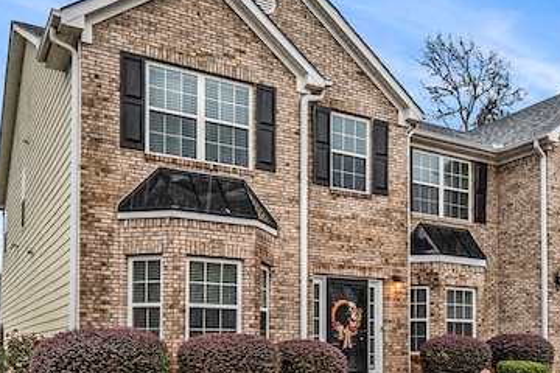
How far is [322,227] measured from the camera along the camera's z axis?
46.0 feet

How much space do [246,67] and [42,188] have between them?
4.78 m

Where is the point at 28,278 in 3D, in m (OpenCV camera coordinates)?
(-5.44, 2.02, 16.32)

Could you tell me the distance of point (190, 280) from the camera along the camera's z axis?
36.9 ft

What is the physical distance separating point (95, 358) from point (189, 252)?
2.32m

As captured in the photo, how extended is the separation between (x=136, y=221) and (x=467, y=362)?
7192 millimetres

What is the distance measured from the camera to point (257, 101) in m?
13.2

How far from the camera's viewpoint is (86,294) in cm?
1103

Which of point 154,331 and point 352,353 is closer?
point 154,331

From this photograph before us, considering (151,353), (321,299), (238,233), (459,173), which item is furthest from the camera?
(459,173)

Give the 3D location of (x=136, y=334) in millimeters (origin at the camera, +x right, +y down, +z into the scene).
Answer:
(-1917, 1998, 9898)

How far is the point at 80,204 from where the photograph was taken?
11.2 m

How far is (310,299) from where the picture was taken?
44.3 feet

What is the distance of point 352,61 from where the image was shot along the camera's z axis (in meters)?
15.1

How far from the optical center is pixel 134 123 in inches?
466

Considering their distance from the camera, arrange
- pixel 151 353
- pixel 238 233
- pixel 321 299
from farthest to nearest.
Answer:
1. pixel 321 299
2. pixel 238 233
3. pixel 151 353

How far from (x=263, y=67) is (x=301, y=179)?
218 centimetres

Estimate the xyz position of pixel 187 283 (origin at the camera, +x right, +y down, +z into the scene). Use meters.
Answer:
(-1.40, 1.49, 11.18)

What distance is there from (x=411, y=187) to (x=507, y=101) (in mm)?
20025

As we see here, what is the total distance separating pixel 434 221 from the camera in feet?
54.8

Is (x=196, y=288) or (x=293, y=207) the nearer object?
(x=196, y=288)

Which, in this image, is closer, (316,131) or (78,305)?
(78,305)

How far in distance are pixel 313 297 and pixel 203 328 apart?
3.17 m
